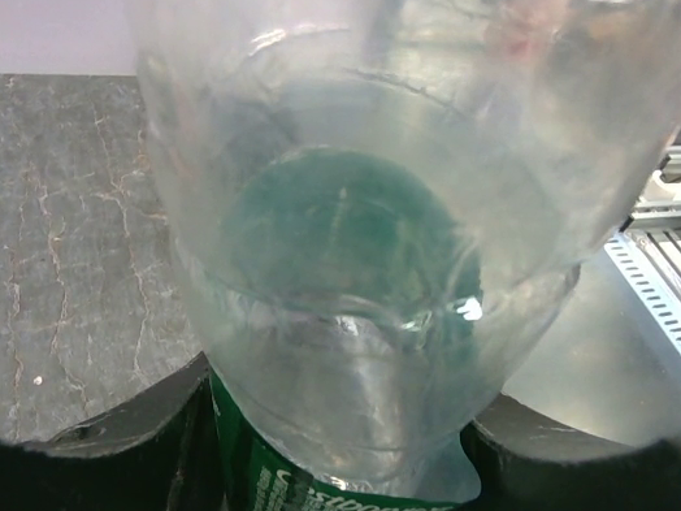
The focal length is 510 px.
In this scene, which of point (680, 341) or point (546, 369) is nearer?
point (546, 369)

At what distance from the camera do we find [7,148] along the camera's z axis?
0.574m

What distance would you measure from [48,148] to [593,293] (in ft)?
2.140

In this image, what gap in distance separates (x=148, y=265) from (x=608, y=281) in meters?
0.519

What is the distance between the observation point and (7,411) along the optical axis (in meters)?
0.386

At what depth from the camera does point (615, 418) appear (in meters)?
0.480

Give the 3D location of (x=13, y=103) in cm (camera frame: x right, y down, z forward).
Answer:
(-41.0, -19.1, 62.9)

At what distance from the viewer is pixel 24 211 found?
0.519 m

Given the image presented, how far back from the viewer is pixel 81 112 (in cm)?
63.9

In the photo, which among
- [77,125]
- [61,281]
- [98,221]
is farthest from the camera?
[77,125]

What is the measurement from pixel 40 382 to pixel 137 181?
10.03 inches

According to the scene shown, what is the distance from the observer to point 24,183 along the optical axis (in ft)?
1.784

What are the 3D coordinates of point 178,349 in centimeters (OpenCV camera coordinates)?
(-14.4, 8.3, 44.9)

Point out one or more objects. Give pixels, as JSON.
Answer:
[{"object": "green label", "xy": [426, 217]}]

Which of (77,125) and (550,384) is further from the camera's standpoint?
(77,125)

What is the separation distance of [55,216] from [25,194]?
4.8 cm

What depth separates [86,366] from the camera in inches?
16.61

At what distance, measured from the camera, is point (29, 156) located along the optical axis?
572 millimetres
